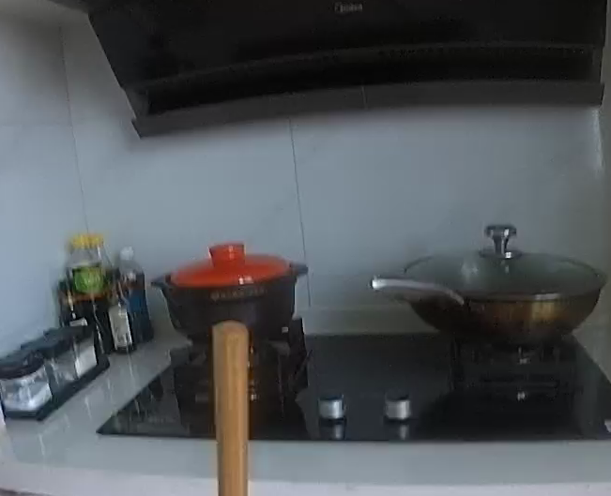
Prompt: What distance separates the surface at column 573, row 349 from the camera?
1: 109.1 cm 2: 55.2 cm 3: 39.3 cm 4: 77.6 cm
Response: 4

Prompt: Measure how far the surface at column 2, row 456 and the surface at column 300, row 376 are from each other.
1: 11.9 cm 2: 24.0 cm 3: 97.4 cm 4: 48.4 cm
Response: 4

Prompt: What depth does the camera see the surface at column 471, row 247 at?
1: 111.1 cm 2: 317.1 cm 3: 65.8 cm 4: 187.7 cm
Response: 1

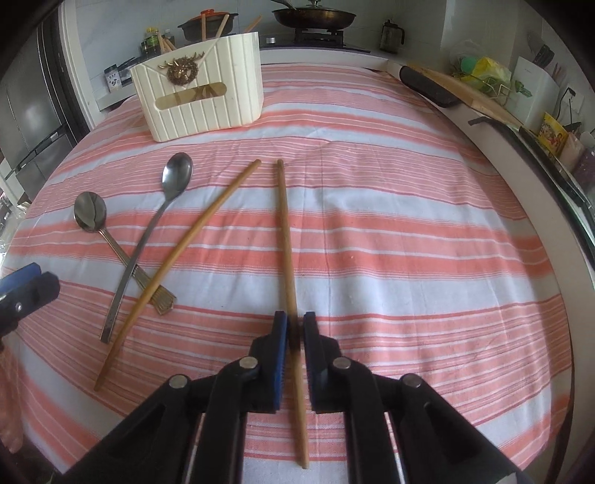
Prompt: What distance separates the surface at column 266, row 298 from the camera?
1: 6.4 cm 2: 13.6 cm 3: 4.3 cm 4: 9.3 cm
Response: 2

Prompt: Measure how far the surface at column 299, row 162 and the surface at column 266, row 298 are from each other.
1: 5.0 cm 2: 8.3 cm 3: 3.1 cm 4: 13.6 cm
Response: 4

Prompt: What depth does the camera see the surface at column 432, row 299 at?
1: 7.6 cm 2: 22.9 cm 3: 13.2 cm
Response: 3

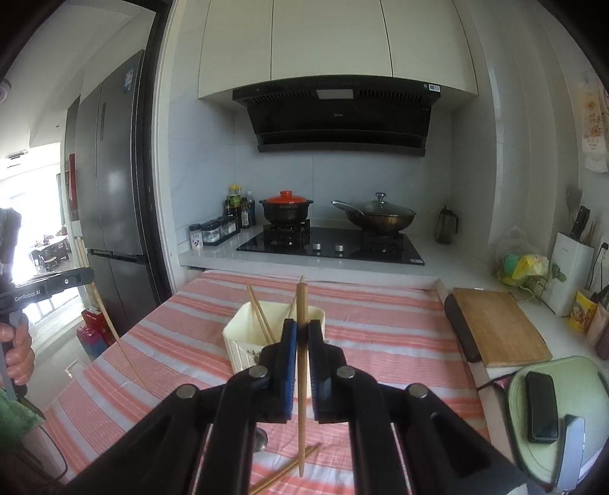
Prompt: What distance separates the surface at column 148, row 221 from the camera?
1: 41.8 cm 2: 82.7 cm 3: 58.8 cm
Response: 2

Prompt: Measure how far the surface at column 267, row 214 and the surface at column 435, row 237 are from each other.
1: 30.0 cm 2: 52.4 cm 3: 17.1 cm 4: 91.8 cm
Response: 4

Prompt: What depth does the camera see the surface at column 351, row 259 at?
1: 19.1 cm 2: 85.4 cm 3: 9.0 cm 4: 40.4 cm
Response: 2

